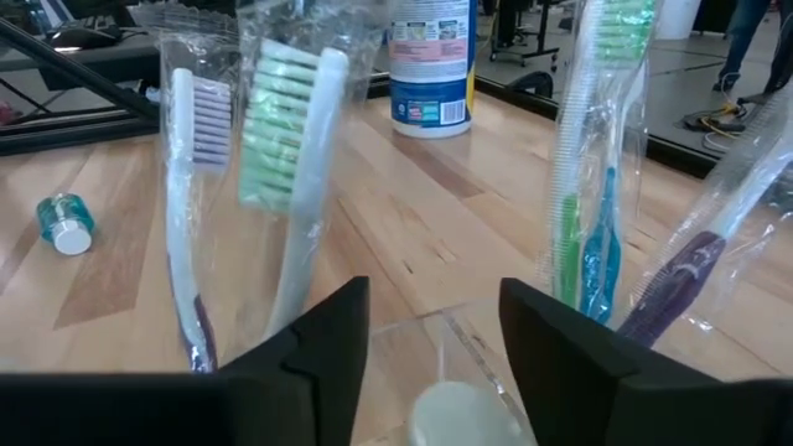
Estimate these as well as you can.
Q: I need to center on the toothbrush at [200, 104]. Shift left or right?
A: From what I can see, left.
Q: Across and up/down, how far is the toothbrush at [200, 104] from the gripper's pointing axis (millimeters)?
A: Move the gripper 68 millimeters left and 47 millimeters up.
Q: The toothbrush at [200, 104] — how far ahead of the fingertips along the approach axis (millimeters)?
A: 26 millimeters or so.
